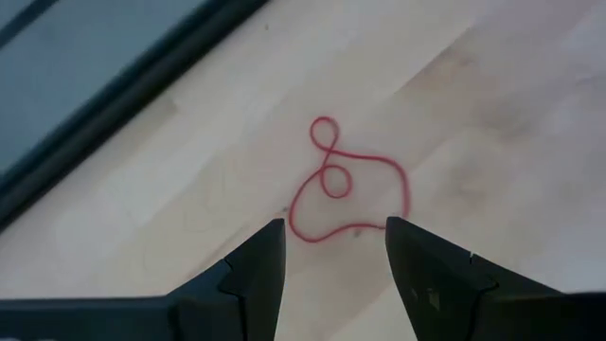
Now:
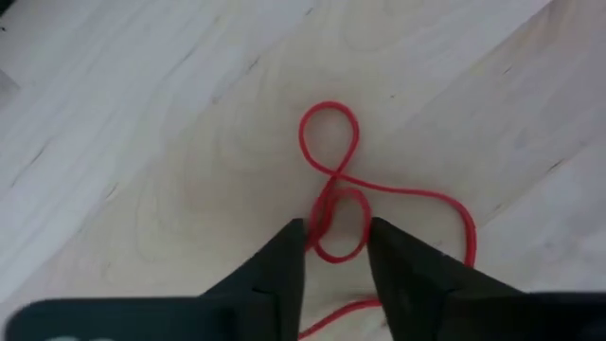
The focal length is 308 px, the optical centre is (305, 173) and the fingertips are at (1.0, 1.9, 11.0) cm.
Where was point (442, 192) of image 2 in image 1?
[385, 157]
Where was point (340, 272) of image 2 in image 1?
[337, 205]
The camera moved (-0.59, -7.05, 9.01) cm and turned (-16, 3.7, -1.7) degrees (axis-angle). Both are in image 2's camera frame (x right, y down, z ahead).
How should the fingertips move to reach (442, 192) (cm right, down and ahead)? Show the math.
Match in image 1: (385, 157)
Lens distortion: small
Without the rotation = (385, 157) rotated by (16, -3.7, 1.7) degrees = (369, 70)
Disparity in y = 70 - 192 = -122 px
Pixels from centre = 70 - 173 = -103 px
Depth = (focal length * move down - pixels from centre * move ahead) / disparity = (308 * (-7.05) - (-103) * 9.01) / (-122) = (-2171.4 - (-928.03)) / (-122) = -1243.37 / (-122) = 10.2 cm
Right of the camera = (x - centre x) * depth / focal length = (442 - 305) * 10.2 / 308 = 4.5 cm
Down from the camera = (y - centre y) * depth / focal length = (192 - 173) * 10.2 / 308 = 0.6 cm
From the fingertips = (right, down, depth) - fingertips = (4.5, 0.6, 10.2) - (1.0, 1.9, 11.0) = (3.5, -1.3, -0.8) cm
Would the fingertips close on that exact spot? maybe
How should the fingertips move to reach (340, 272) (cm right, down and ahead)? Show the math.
Match in image 1: (337, 205)
Lens distortion: small
Without the rotation = (337, 205) rotated by (16, -3.7, 1.7) degrees = (317, 119)
Disparity in y = 119 - 272 = -153 px
Pixels from centre = 119 - 173 = -54 px
Depth = (focal length * move down - pixels from centre * move ahead) / disparity = (308 * (-7.05) - (-54) * 9.01) / (-153) = (-2171.4 - (-486.54)) / (-153) = -1684.86 / (-153) = 11.0 cm
Right of the camera = (x - centre x) * depth / focal length = (340 - 305) * 11.0 / 308 = 1.2 cm
Down from the camera = (y - centre y) * depth / focal length = (272 - 173) * 11.0 / 308 = 3.5 cm
From the fingertips = (right, down, depth) - fingertips = (1.2, 3.5, 11.0) - (1.0, 1.9, 11.0) = (0.2, 1.6, 0.0) cm
Would the fingertips close on that exact spot? maybe
